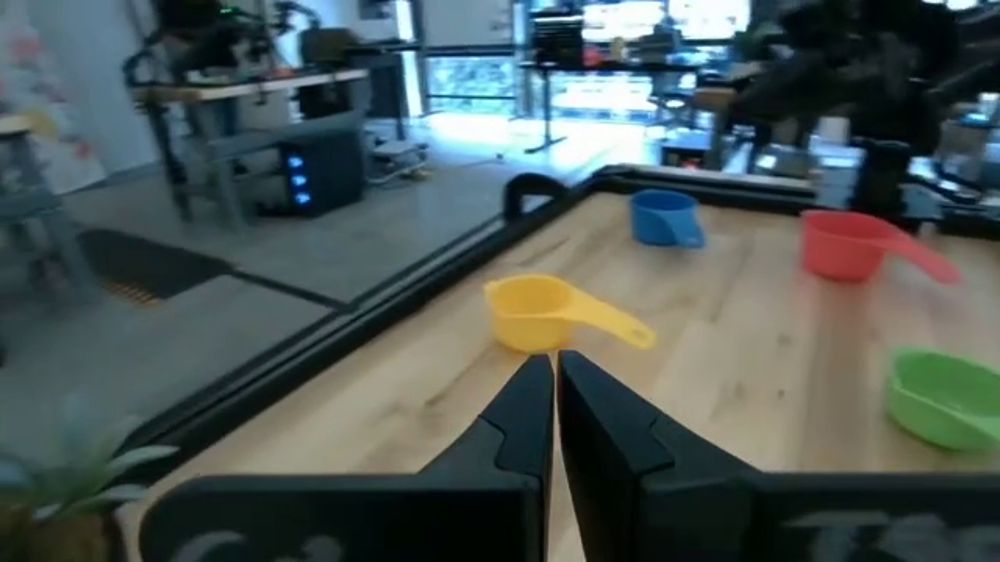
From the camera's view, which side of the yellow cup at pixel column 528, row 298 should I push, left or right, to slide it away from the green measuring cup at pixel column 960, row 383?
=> right
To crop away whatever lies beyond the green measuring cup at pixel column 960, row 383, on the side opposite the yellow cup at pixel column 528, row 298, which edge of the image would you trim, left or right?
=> right
